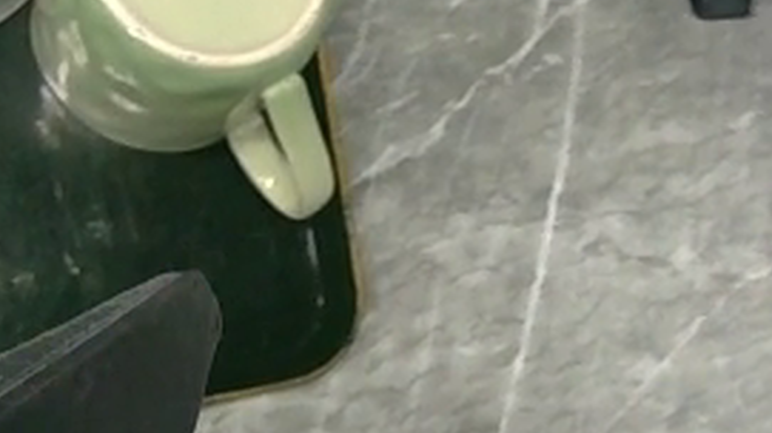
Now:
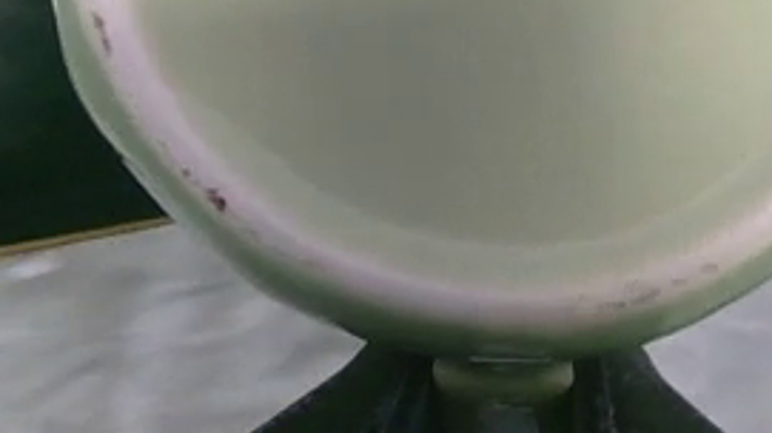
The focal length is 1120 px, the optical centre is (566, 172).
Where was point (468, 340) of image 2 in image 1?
moved
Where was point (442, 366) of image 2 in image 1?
on the gripper
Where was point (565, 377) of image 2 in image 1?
moved
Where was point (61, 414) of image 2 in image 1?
out of view
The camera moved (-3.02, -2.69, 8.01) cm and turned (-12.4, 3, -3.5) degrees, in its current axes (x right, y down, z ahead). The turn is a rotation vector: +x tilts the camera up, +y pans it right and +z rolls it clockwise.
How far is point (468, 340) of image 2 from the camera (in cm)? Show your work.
In image 1: it moved, so can't triangulate
Depth ≈ 9.9 cm
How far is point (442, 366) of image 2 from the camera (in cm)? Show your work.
In image 1: it moves with the camera, so can't triangulate
Depth ≈ 10.6 cm
